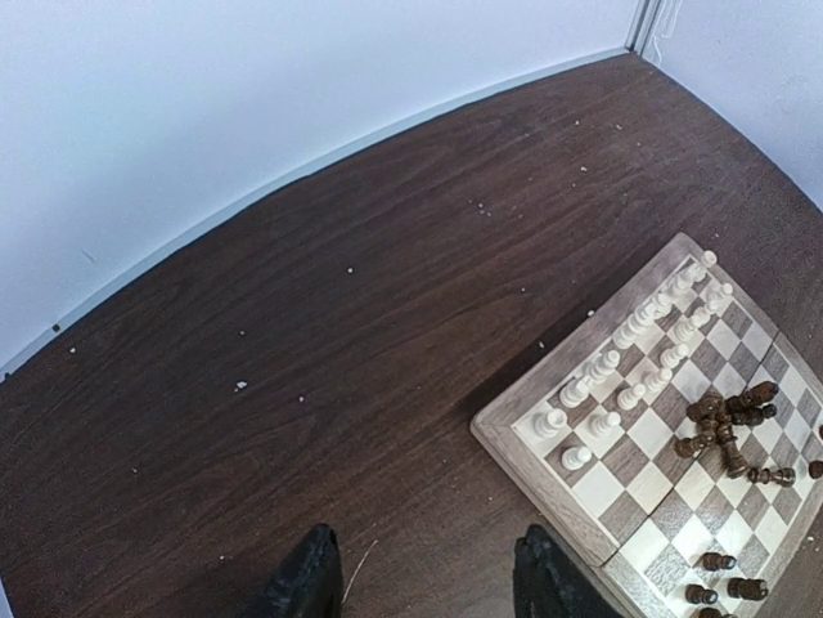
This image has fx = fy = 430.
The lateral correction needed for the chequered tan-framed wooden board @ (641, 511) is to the right.
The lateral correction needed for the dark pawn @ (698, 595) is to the right.
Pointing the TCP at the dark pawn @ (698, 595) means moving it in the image down.
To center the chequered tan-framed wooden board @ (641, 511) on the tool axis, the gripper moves 6 inches to the right and 6 inches down.
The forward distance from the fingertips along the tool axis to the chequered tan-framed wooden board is 5 inches.
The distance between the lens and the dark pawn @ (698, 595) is 9 inches.
